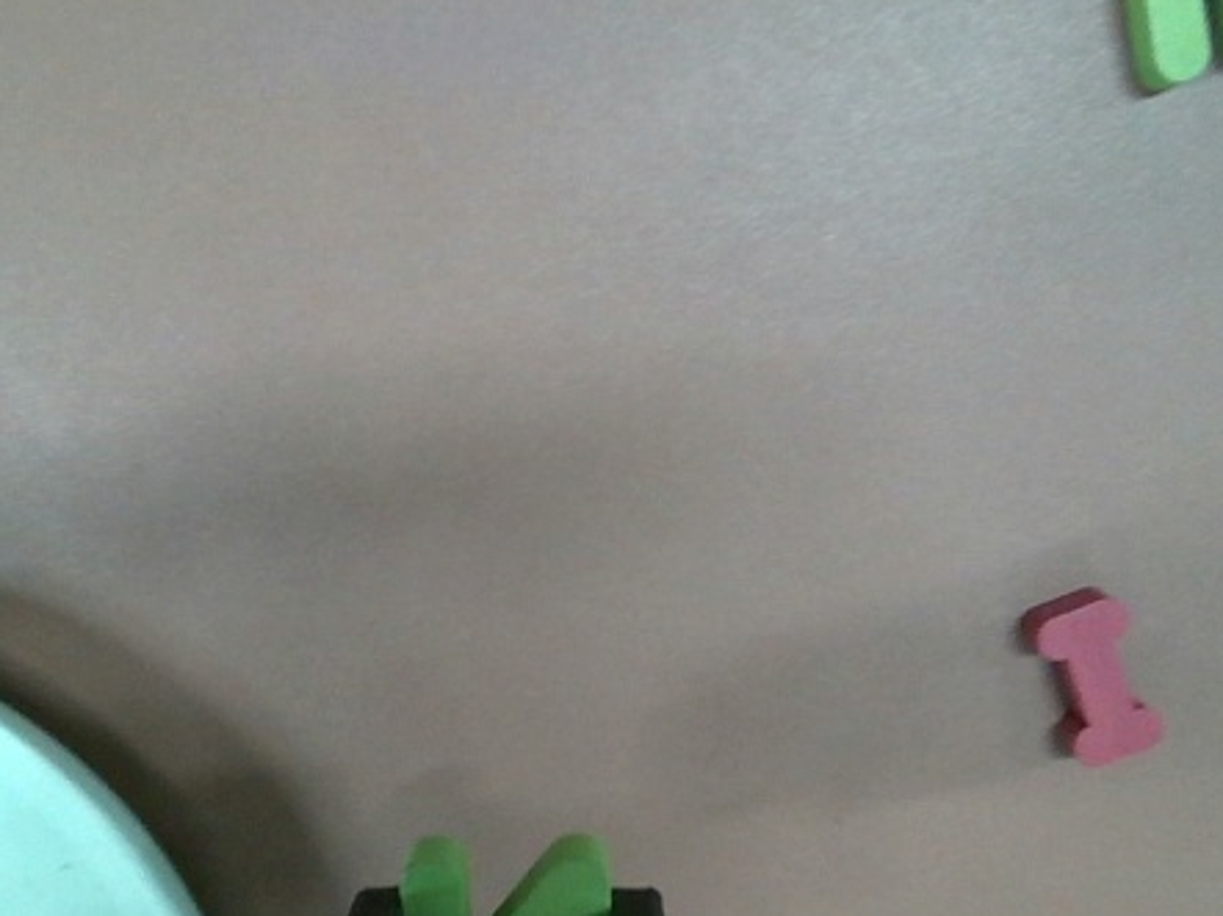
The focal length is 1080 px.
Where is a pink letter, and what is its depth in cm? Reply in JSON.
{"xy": [1080, 629], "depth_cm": 19.9}
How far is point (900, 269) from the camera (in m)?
0.193
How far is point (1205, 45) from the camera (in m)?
0.176
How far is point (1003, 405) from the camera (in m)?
0.198
